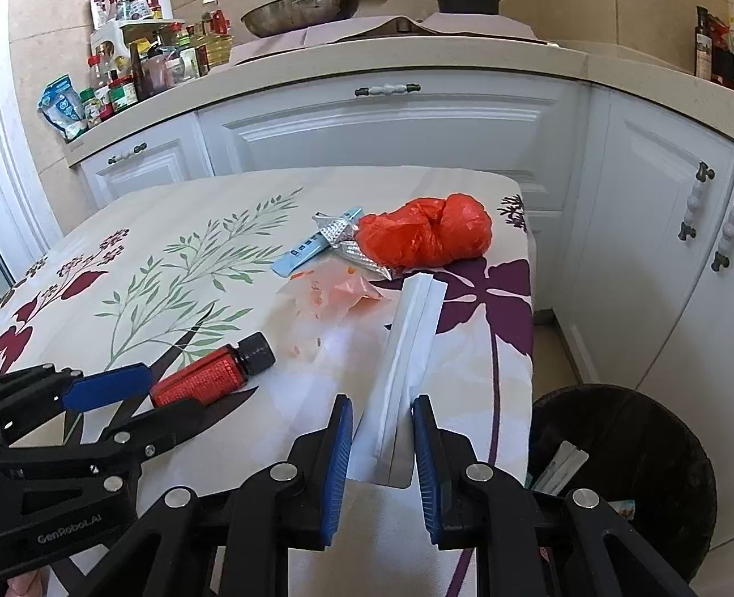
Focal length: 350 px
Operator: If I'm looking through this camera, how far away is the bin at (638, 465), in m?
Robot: Maybe 0.300 metres.
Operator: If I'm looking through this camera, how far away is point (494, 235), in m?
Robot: Maybe 0.262 metres.
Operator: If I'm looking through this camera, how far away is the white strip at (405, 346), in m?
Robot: Maybe 0.137 metres.
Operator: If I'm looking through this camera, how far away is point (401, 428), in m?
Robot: Maybe 0.117 metres.
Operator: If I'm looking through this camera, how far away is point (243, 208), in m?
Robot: Maybe 0.372 metres.
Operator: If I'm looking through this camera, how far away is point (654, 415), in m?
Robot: Maybe 0.289 metres.
